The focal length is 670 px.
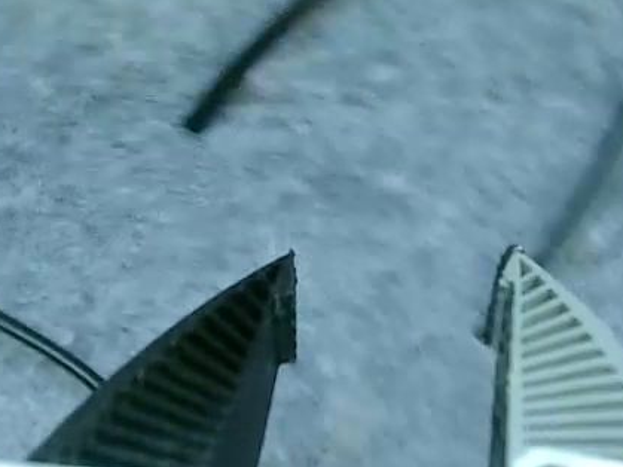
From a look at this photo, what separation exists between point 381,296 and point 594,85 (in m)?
0.065

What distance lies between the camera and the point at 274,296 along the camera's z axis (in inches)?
4.73

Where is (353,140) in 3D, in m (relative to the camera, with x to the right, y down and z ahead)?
(0.009, -0.021, 0.148)

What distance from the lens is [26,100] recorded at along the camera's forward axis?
0.155 m

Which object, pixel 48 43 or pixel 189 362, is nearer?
pixel 189 362

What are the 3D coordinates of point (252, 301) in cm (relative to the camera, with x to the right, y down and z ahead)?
(-1.0, 1.2, 11.8)

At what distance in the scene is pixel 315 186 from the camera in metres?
0.150

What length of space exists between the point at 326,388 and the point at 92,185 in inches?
2.78

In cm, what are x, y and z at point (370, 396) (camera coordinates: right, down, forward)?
(1.4, 3.7, 15.5)

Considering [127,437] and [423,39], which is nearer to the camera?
[127,437]

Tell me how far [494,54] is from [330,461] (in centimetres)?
9.9

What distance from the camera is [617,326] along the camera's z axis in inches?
5.78

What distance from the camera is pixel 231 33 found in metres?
0.149

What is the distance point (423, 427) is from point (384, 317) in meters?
0.026

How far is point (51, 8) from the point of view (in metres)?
0.152

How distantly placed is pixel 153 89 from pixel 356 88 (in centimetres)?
4.6

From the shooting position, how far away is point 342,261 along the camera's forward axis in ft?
0.498

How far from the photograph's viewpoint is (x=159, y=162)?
15.3 cm

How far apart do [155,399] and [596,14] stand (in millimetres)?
117

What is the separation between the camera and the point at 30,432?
164 mm

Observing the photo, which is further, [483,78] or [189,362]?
[483,78]
